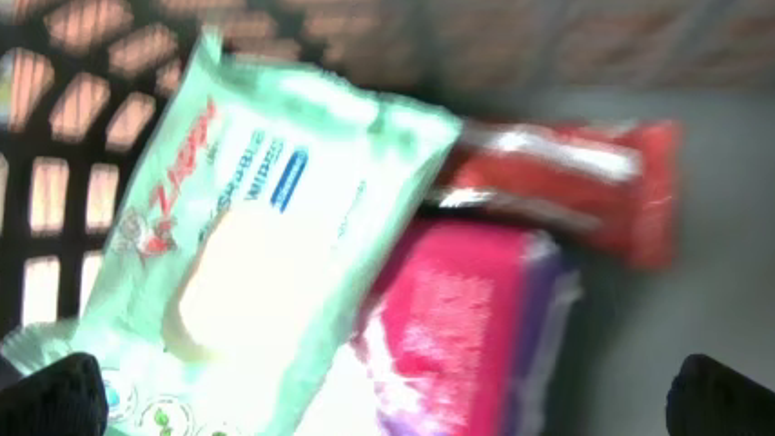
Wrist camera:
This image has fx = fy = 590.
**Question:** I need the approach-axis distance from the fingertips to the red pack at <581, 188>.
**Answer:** About 4.6 in.

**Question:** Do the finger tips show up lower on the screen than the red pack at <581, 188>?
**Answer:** Yes.

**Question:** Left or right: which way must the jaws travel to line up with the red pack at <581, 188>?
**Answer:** That's right.

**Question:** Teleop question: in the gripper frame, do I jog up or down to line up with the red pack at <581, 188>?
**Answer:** It's down in the gripper's frame.

